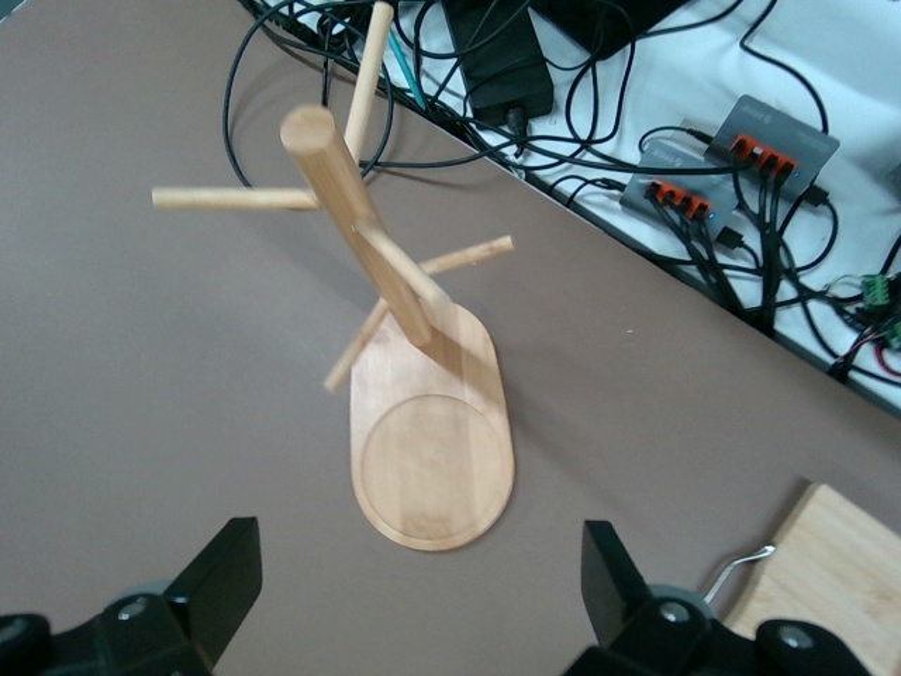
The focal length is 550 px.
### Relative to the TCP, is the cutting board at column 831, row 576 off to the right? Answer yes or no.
yes

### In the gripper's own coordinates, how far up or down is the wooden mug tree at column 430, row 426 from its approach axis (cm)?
down by 3.4cm

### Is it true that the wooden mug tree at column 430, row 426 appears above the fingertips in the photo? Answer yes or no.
yes

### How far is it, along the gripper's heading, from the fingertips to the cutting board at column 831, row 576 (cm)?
~22.3cm

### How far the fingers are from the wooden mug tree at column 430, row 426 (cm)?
~30.3cm

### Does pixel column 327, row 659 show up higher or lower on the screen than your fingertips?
lower

